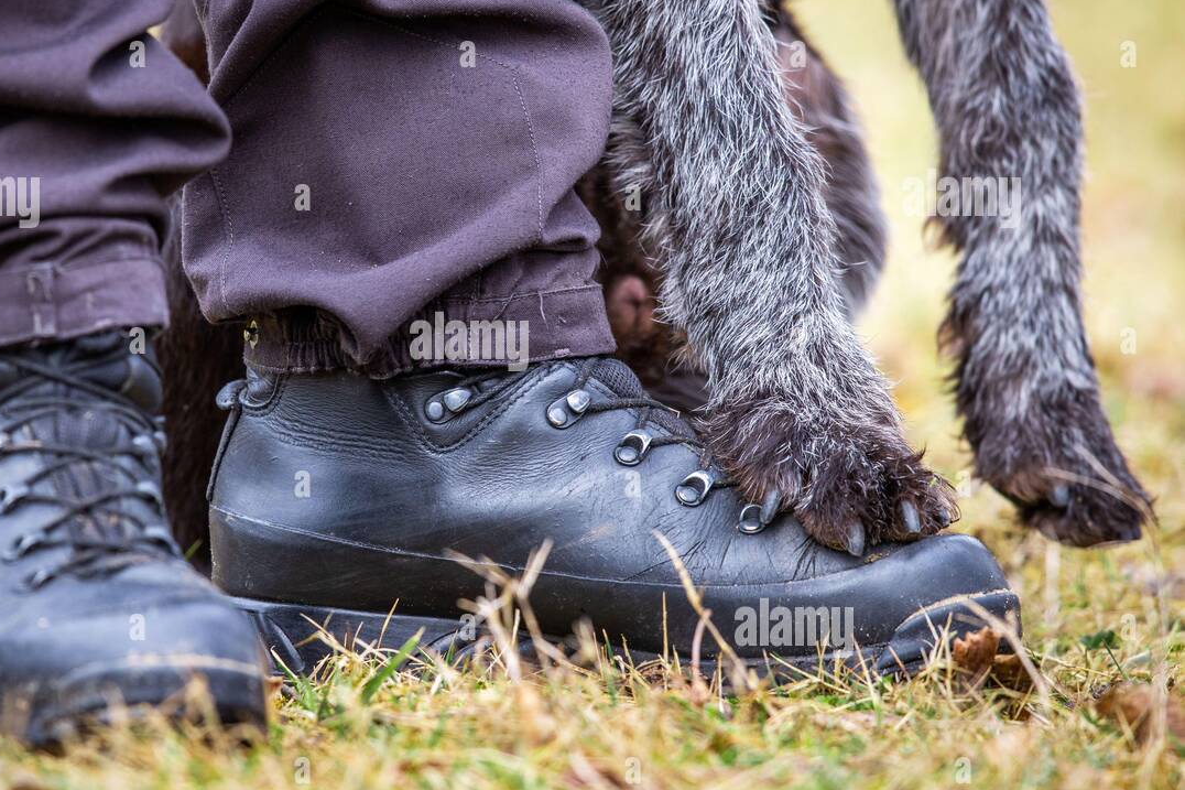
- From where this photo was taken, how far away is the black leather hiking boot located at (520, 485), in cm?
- around 73.4 cm
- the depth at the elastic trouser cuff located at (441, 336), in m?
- around 0.732 m
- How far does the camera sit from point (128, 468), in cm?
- around 66.4 cm
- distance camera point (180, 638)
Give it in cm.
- around 62.1 cm
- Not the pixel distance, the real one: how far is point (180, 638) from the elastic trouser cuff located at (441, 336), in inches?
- around 6.6 in
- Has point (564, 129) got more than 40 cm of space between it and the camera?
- yes
